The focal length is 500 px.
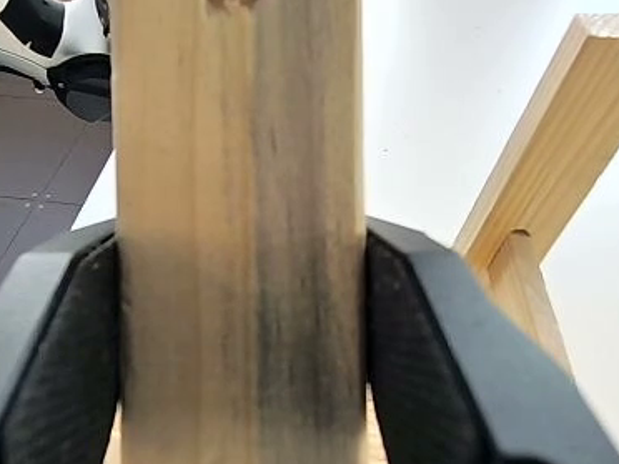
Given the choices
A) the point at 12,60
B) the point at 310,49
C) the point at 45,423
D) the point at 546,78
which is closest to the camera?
the point at 45,423

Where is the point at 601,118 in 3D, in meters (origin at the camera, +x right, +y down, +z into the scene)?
(0.114, -0.045, 0.207)

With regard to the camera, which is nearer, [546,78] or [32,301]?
[32,301]

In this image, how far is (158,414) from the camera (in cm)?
8.3

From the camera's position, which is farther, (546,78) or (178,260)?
(546,78)

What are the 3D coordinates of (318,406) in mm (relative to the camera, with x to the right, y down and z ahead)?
(1, 28, 84)

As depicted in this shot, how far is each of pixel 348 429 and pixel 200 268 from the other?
3.5 cm

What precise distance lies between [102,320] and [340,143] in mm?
47

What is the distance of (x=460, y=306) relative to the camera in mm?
68

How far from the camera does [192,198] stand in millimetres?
82

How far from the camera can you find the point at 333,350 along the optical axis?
83 millimetres

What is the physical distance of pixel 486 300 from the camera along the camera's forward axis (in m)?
0.069

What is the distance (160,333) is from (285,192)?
31 mm

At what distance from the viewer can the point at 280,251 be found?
8.2cm

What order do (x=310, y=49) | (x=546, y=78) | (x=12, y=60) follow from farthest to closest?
(x=12, y=60)
(x=546, y=78)
(x=310, y=49)

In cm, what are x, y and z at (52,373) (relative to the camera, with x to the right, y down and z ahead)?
(-3.2, 1.8, 6.2)

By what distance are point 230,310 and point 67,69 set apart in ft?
1.173

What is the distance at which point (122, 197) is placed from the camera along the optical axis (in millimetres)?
82

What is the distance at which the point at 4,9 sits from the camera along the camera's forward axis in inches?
13.01

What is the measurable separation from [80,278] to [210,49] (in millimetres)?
41

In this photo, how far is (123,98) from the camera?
0.081 m

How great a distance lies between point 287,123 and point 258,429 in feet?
0.163

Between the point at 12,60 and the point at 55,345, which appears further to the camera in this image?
the point at 12,60
